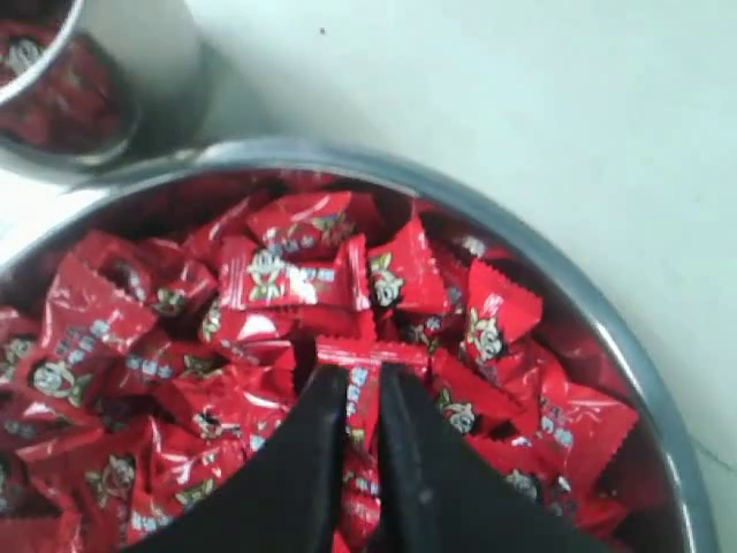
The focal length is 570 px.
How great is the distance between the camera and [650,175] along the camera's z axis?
187mm

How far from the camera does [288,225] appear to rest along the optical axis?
0.535 ft

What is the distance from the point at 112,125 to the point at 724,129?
0.614ft

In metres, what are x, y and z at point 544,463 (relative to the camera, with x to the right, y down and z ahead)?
(0.051, 0.060, 0.164)

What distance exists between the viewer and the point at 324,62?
0.651ft

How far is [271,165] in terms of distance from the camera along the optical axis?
0.521ft

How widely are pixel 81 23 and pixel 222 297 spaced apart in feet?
0.256

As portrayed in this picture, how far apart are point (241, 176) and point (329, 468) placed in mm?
92

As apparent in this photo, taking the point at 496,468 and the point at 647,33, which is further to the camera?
the point at 647,33

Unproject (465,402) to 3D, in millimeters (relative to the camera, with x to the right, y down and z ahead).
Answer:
(29, 44, 168)

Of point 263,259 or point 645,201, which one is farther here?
point 645,201

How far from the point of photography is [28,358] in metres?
0.162

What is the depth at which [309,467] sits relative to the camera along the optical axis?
0.257 feet

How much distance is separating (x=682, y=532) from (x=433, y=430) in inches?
3.84

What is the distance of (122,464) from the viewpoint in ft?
0.561

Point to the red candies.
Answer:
[294,278]

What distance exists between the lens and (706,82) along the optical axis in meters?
0.188

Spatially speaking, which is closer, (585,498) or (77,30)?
(77,30)
